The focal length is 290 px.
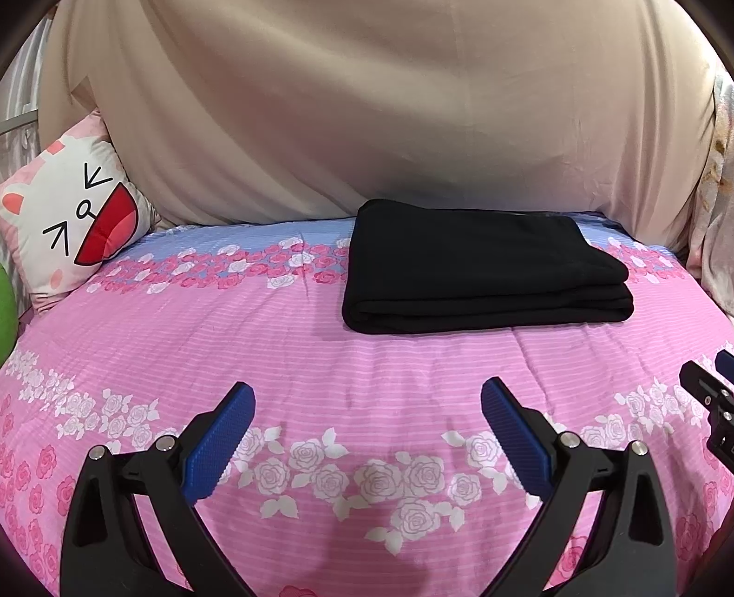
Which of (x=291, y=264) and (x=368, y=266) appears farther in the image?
(x=291, y=264)

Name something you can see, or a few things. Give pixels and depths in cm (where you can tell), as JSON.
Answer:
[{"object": "cat-face cushion", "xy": [75, 219]}, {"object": "black pants", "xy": [484, 270], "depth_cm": 22.7}, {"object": "beige sheet", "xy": [368, 112], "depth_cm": 29.8}, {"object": "bed", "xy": [322, 359], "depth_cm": 21.4}]

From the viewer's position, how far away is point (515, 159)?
326 millimetres

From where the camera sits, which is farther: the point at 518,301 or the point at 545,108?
the point at 545,108

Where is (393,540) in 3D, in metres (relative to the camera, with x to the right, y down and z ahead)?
(0.013, 0.119, 0.103)

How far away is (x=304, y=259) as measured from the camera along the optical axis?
35.8 centimetres

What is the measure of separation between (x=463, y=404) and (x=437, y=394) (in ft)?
0.064

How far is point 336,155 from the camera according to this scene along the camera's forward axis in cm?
36.0

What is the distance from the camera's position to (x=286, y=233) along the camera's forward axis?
43.8 cm

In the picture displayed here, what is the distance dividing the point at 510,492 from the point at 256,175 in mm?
494

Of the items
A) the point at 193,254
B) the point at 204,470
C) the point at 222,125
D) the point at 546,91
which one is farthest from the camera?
the point at 193,254

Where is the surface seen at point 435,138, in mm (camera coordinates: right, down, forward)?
(88, -204, 316)

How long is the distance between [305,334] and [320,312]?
0.033 m

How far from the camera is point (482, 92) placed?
0.867 ft

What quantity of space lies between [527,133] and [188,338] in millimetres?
472

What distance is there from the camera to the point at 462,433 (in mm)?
154

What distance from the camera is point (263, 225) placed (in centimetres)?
47.9

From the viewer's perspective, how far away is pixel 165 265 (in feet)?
1.246
